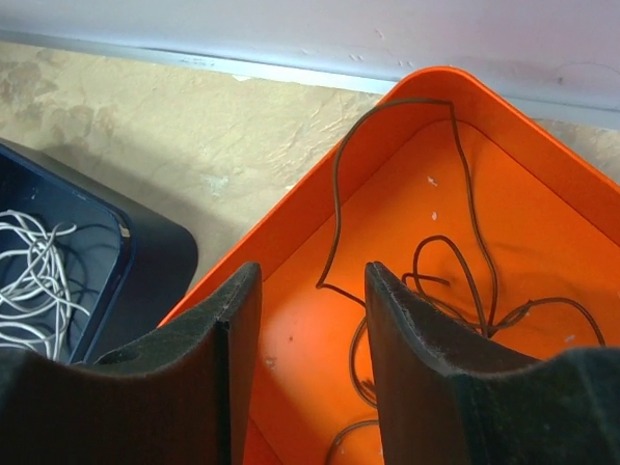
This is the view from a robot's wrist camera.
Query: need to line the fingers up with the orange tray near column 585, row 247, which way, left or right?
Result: Right!
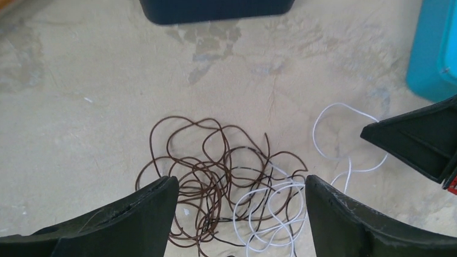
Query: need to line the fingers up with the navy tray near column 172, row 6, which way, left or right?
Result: Left!
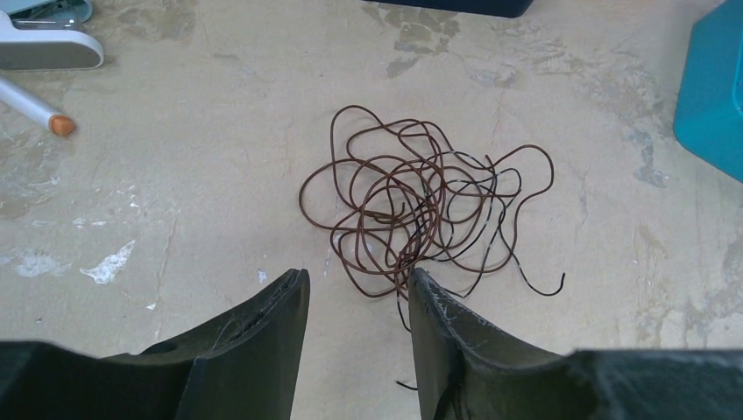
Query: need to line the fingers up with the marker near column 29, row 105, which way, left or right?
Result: Left!
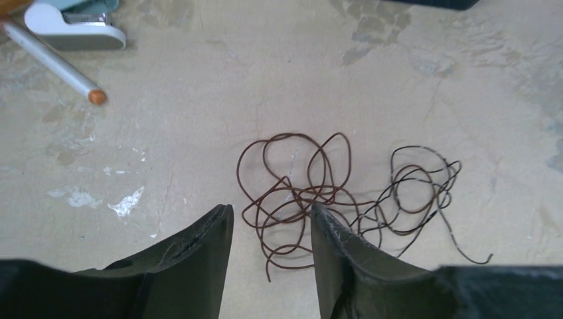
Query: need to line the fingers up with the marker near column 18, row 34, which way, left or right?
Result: Left!
